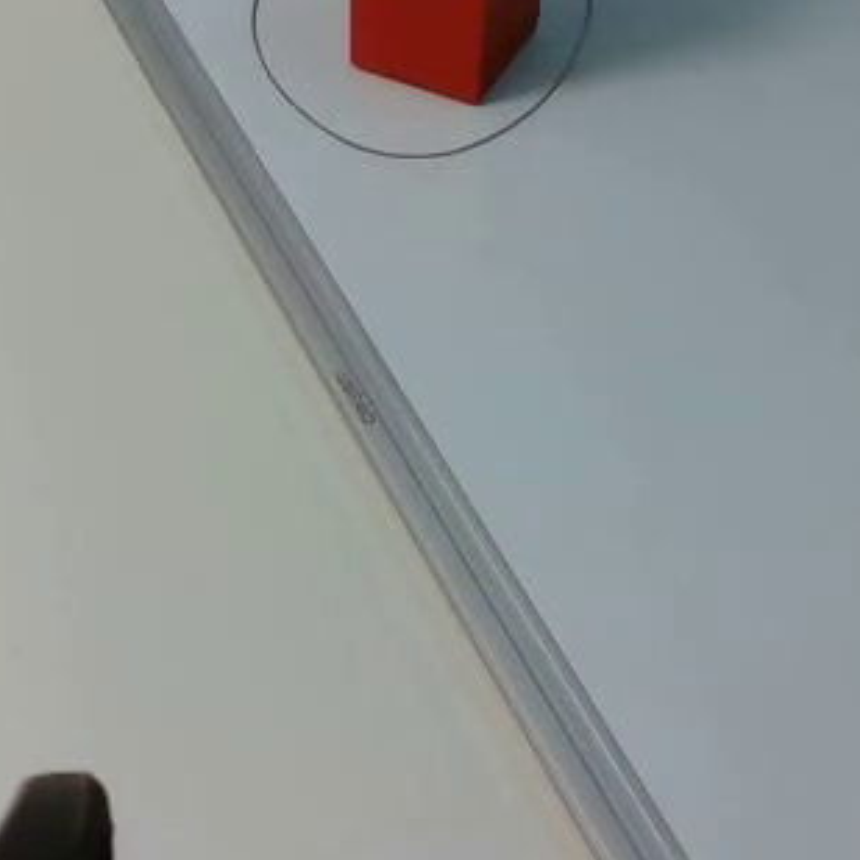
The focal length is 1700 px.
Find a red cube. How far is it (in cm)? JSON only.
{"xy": [441, 32], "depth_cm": 56.8}
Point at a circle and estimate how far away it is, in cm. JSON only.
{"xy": [379, 115], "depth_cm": 58.3}
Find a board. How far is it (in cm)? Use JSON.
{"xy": [688, 329], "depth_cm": 51.1}
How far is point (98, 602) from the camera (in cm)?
46.3
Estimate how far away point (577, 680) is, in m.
0.437
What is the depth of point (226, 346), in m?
0.523
